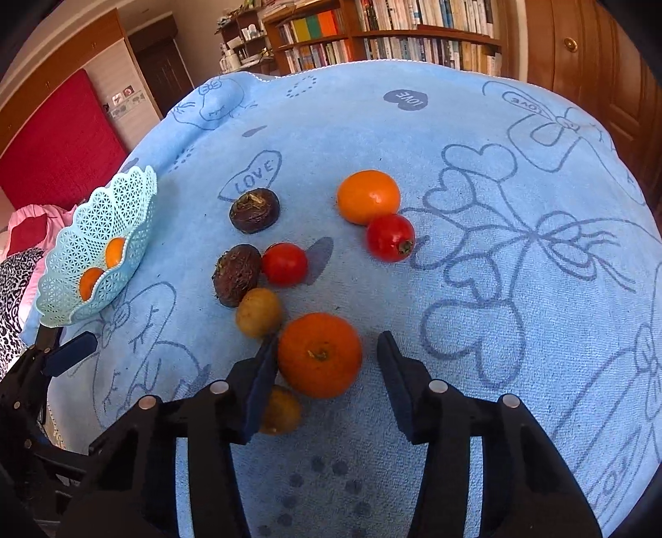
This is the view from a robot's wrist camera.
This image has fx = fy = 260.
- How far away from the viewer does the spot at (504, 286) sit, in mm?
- 122 millimetres
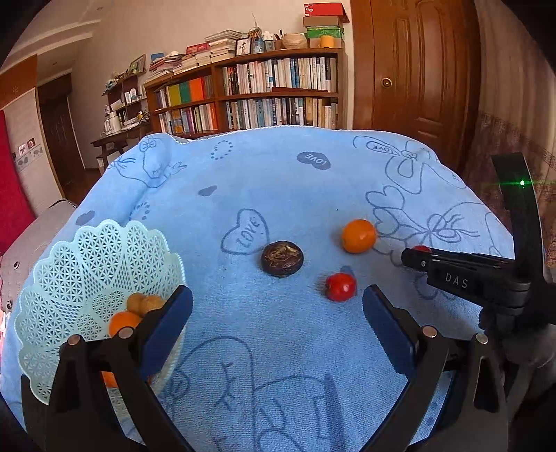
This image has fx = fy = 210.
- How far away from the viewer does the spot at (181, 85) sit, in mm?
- 1328 millimetres
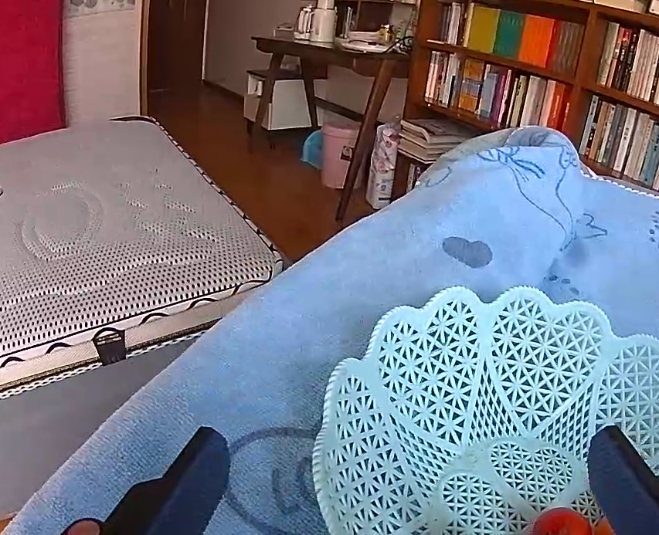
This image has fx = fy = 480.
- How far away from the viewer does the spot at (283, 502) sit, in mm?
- 160 millimetres
